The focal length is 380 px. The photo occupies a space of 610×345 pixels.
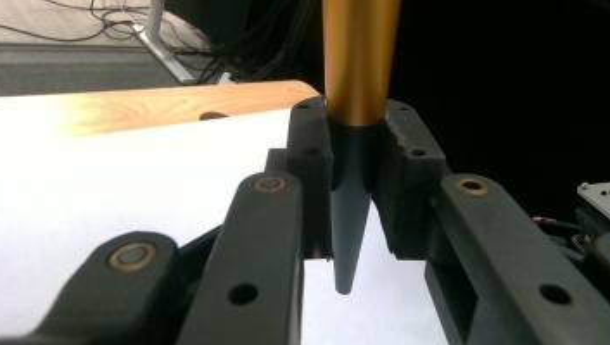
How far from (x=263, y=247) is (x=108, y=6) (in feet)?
7.710

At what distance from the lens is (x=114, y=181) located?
0.334 meters

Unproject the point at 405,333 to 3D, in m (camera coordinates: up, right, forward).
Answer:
(-0.143, 0.089, 0.328)

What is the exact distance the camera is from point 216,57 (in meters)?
2.036

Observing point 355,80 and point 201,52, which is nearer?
point 355,80

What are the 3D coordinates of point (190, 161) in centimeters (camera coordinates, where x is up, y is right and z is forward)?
(1.2, -11.6, 39.1)

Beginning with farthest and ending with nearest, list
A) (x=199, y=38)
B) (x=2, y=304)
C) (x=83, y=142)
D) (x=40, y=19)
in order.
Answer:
(x=199, y=38)
(x=40, y=19)
(x=83, y=142)
(x=2, y=304)

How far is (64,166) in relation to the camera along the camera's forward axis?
1.072 feet

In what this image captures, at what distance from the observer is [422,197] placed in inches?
3.34

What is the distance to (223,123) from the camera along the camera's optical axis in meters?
0.466

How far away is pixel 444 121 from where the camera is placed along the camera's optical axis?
1213mm

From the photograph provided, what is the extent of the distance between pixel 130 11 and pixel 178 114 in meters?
1.913

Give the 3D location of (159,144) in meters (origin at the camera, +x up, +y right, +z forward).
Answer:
(0.029, -0.148, 0.393)

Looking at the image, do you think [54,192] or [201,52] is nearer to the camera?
[54,192]

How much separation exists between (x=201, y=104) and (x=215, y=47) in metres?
1.734

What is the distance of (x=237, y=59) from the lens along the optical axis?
1940 mm

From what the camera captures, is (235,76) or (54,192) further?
(235,76)

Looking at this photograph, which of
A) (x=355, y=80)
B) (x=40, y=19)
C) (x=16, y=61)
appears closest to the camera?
(x=355, y=80)

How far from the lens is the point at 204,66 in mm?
1957

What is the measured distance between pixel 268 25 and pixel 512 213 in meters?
1.797

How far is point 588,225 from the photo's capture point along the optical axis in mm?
310

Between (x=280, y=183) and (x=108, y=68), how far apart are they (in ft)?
5.983

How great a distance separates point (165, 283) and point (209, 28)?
2073 mm
